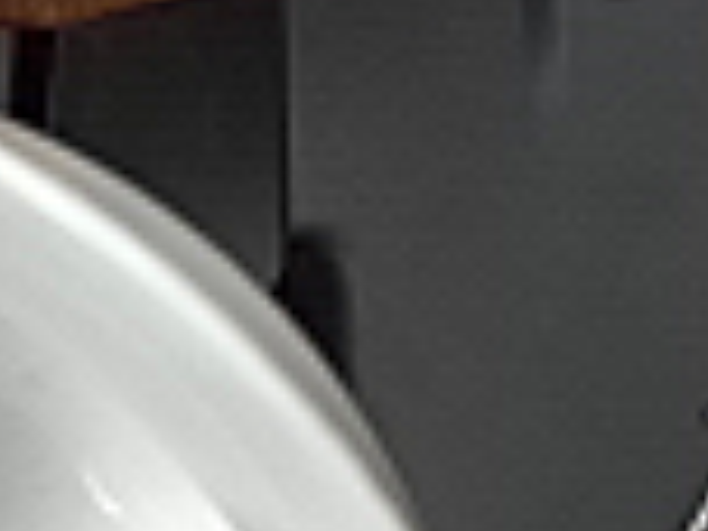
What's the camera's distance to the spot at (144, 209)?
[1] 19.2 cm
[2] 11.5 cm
[2]
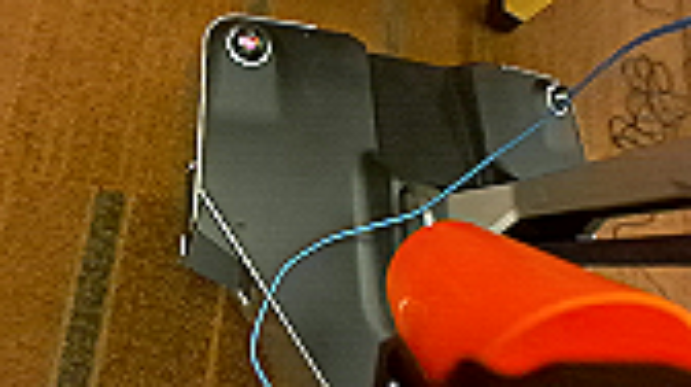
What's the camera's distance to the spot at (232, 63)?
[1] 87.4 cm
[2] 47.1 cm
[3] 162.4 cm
[2]
